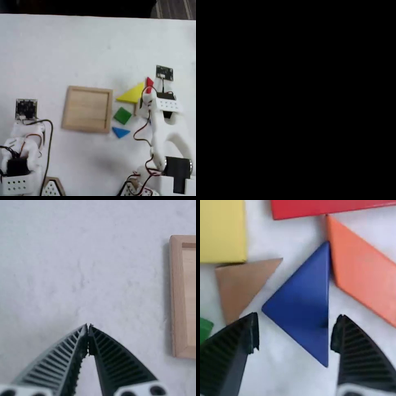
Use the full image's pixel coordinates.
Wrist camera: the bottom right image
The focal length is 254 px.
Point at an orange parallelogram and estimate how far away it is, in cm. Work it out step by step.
Pixel: (369, 276)
Edge pixels: (354, 298), (385, 255)
Apparent size = √((385 − 354)² + (298 − 255)²) = 53 px
Actual size ≈ 2.5 cm
Distance = focal length × actual size ÷ apparent size = 254 × 2.5 ÷ 53 = 12.0 cm
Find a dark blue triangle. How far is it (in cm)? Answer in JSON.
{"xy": [304, 304], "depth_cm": 13.1}
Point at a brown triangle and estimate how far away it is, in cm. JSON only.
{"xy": [243, 286], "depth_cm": 13.3}
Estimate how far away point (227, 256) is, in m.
0.128
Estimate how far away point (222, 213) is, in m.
0.123
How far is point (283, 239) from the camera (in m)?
0.129
